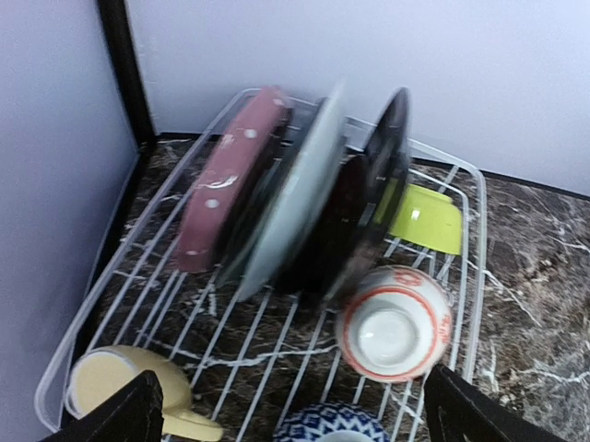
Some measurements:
Give me the direct distance from the red-and-white bowl @ <395, 322> to the red dotted plate @ <226, 180>. Report lengths in m. Round it.
0.16 metres.

Give me the direct distance from the lime-green bowl @ <426, 220> to the blue patterned bowl @ <332, 426>. Report lengths in m. Round it.
0.20 metres.

Give me the direct distance from pixel <189, 365> to the pale plate @ <295, 197>. Report lengths in m. Round it.
0.22 metres.

Give me the direct distance from the rack @ <478, 267> to the yellow mug @ <98, 379>. Report lengths in m. Round it.
0.45 metres.

Give me the direct distance from pixel <68, 138> to pixel <91, 325>. Report lengths in m. Round it.
0.22 metres.

